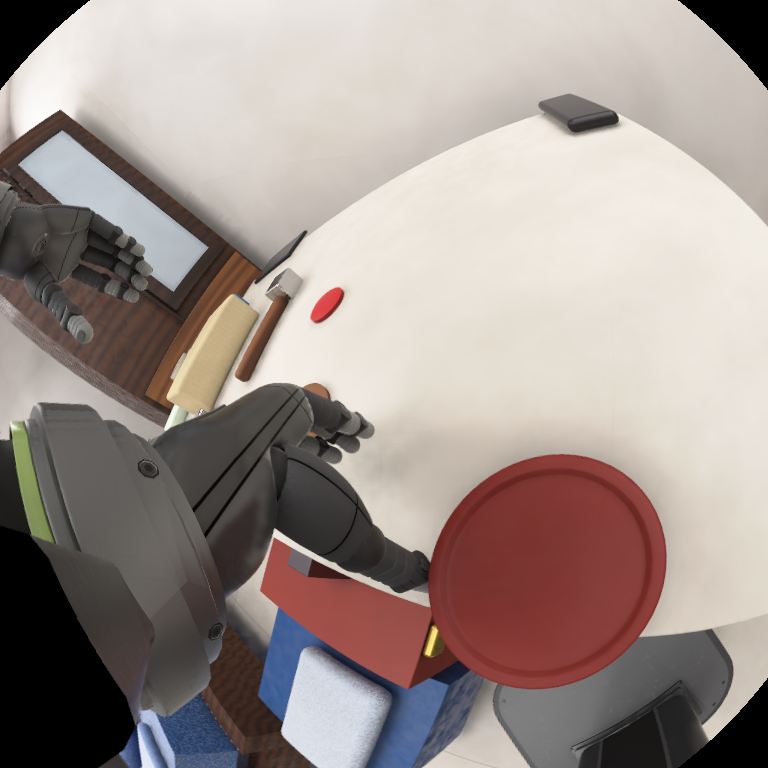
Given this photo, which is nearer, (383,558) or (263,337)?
(383,558)

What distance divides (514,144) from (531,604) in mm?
555

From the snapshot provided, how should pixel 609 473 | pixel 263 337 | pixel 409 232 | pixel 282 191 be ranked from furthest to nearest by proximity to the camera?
pixel 282 191 → pixel 263 337 → pixel 409 232 → pixel 609 473

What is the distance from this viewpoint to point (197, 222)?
869mm

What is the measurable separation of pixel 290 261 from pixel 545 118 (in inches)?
28.74

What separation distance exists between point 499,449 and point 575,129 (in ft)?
1.509

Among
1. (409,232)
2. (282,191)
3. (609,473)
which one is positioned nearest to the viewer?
(609,473)

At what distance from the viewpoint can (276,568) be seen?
554mm

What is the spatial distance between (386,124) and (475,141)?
29.9 cm

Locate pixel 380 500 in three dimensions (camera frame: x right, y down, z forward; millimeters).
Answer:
(-2, 75, 178)

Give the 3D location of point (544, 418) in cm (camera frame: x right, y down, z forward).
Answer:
(8.5, 1.8, 13.8)

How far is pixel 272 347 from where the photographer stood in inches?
17.85

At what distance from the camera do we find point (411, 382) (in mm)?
215

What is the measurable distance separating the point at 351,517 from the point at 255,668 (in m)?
1.313

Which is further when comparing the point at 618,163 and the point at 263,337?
the point at 263,337

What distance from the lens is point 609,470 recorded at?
68 millimetres

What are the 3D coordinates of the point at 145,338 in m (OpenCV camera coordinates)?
(-0.784, -0.150, 0.726)

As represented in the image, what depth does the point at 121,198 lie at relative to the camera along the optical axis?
1.945 feet

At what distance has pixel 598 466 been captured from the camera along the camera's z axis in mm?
71

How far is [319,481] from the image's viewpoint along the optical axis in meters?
0.074

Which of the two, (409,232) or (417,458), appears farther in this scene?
(409,232)

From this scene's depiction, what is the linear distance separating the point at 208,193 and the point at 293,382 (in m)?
1.069

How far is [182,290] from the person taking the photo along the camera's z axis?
0.817 metres
